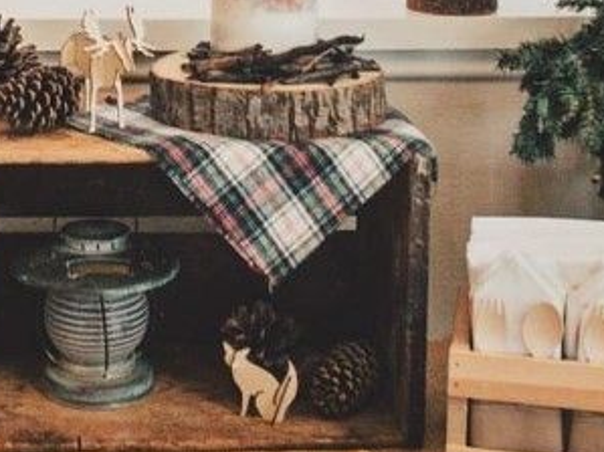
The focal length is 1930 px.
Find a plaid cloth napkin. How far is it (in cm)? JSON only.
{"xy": [275, 184], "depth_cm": 165.2}
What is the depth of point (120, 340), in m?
1.73
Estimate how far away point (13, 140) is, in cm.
171.2
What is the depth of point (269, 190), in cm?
164.8
